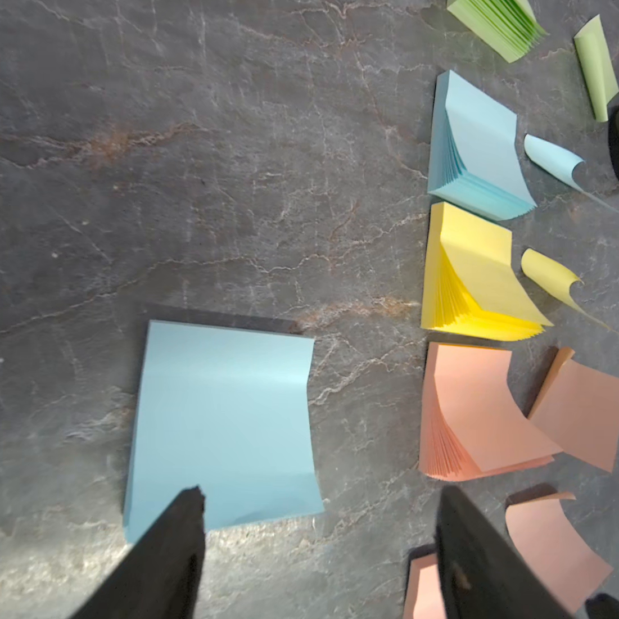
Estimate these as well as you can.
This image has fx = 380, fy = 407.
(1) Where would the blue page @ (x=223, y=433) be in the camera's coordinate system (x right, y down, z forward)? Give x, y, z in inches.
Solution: -1.5, 2.3, 6.6
